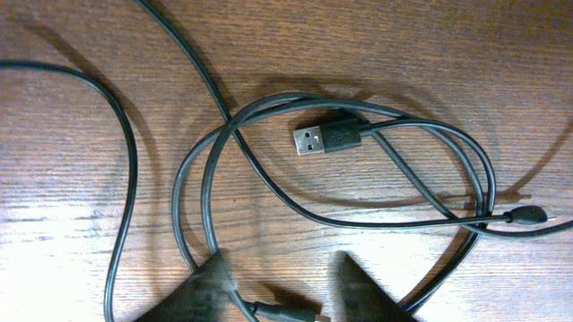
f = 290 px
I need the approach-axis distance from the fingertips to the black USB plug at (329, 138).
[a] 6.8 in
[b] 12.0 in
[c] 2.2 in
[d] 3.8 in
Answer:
c
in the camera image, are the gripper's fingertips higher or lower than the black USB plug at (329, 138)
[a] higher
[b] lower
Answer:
b
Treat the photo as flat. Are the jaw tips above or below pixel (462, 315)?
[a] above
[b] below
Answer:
a
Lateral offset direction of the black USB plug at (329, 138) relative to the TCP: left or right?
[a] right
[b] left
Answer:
a
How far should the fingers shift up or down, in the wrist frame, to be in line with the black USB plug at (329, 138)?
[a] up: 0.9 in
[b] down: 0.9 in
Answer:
a
